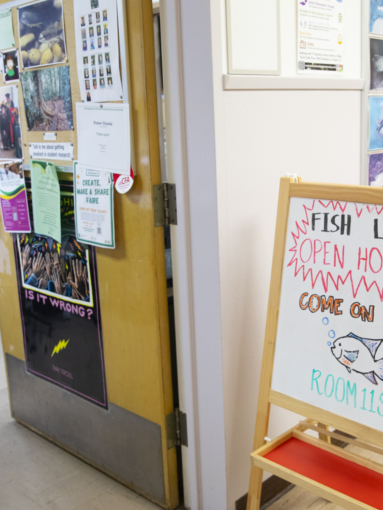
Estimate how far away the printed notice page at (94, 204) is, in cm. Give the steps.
Opposite edges: (93, 169), (95, 246)
Actual size ≈ 25.3 cm
Size in the image = sqrt((95 - 93)^2 + (246 - 169)^2) = 77 px
Focal length ≈ 590 px
Depth = focal length * actual size / size in the image = 590 * 25.3 / 77 = 193.9 cm
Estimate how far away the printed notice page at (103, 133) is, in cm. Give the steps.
Opposite edges: (104, 103), (104, 171)
Actual size ≈ 21.5 cm
Size in the image = 171 - 103 = 68 px
Depth = focal length * actual size / size in the image = 590 * 21.5 / 68 = 186.5 cm
